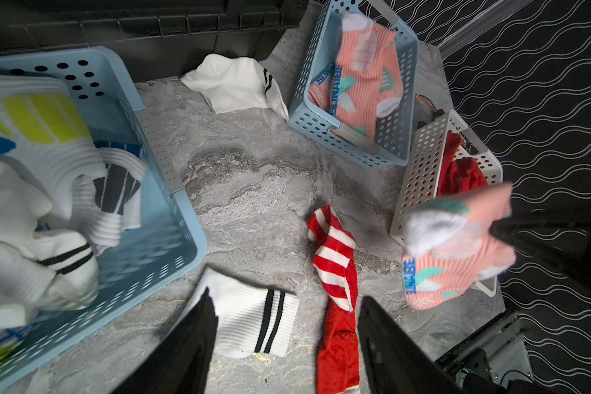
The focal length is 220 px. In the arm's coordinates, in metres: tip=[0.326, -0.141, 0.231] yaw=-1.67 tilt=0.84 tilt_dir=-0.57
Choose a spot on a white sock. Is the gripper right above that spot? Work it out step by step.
White sock: at (254, 325)
Where the gripper would land: (212, 269)
Error right in the image: about 0.056 m
Error up in the image: about -0.064 m
Image right, in the arm's axes = (cos(yaw), sin(yaw)) = (cos(-1.67), sin(-1.67)) = (-0.099, -0.995)
Image up, in the arm's axes = (-sin(yaw), cos(yaw)) = (0.995, -0.099)
Move = error right * image right + error up * image up = 0.056 * (-0.099, -0.995) + (-0.064) * (0.995, -0.099) = (-0.069, -0.049) m
Target = tip + move = (0.326, -0.141) + (-0.069, -0.049) = (0.257, -0.190) m
Length of the move = sqrt((-0.069)^2 + (-0.049)^2) = 0.085 m
Lined up (within 0.02 m)? 0.085 >= 0.02, so no
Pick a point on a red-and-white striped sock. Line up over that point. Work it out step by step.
Red-and-white striped sock: at (338, 357)
Where the gripper would land: (212, 269)
Error right in the image: about 0.190 m
Error up in the image: about -0.123 m
Image right, in the arm's axes = (cos(yaw), sin(yaw)) = (cos(-1.67), sin(-1.67)) = (-0.099, -0.995)
Image up, in the arm's axes = (-sin(yaw), cos(yaw)) = (0.995, -0.099)
Move = error right * image right + error up * image up = 0.190 * (-0.099, -0.995) + (-0.123) * (0.995, -0.099) = (-0.141, -0.177) m
Target = tip + move = (0.326, -0.141) + (-0.141, -0.177) = (0.185, -0.318) m
Length of the move = sqrt((-0.141)^2 + (-0.177)^2) = 0.226 m
Lined up before moving (within 0.02 m)? 0.226 >= 0.02, so no
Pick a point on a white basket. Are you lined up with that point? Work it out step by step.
White basket: at (420, 181)
Where the gripper would land: (212, 269)
Error right in the image: about 0.370 m
Error up in the image: about 0.139 m
Image right, in the arm's axes = (cos(yaw), sin(yaw)) = (cos(-1.67), sin(-1.67)) = (-0.099, -0.995)
Image up, in the arm's axes = (-sin(yaw), cos(yaw)) = (0.995, -0.099)
Move = error right * image right + error up * image up = 0.370 * (-0.099, -0.995) + 0.139 * (0.995, -0.099) = (0.102, -0.382) m
Target = tip + move = (0.326, -0.141) + (0.102, -0.382) = (0.428, -0.523) m
Length of the move = sqrt(0.102^2 + (-0.382)^2) = 0.395 m
Lined up (within 0.02 m)? 0.395 >= 0.02, so no
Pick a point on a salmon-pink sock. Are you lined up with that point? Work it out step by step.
Salmon-pink sock: at (367, 37)
Where the gripper would land: (212, 269)
Error right in the image: about 0.207 m
Error up in the image: about 0.340 m
Image right, in the arm's axes = (cos(yaw), sin(yaw)) = (cos(-1.67), sin(-1.67)) = (-0.099, -0.995)
Image up, in the arm's axes = (-sin(yaw), cos(yaw)) = (0.995, -0.099)
Move = error right * image right + error up * image up = 0.207 * (-0.099, -0.995) + 0.340 * (0.995, -0.099) = (0.318, -0.240) m
Target = tip + move = (0.326, -0.141) + (0.318, -0.240) = (0.644, -0.381) m
Length of the move = sqrt(0.318^2 + (-0.240)^2) = 0.398 m
Lined up (within 0.02 m)? 0.398 >= 0.02, so no
